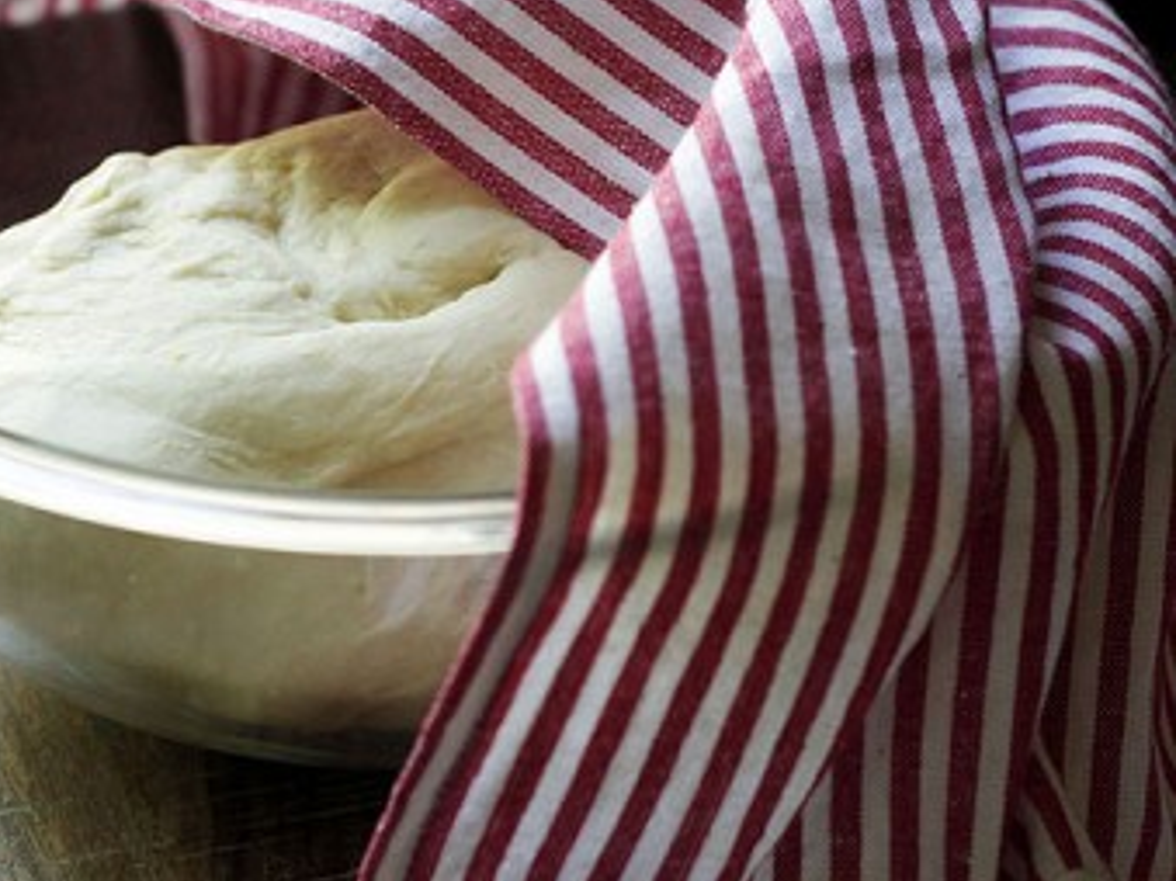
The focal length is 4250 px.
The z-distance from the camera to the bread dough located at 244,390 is 101.0 cm.
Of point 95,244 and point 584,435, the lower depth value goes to point 584,435.
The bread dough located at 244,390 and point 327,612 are 5.9 cm apart.
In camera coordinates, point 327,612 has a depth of 99.2 cm.
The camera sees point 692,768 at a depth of 94.4 cm.
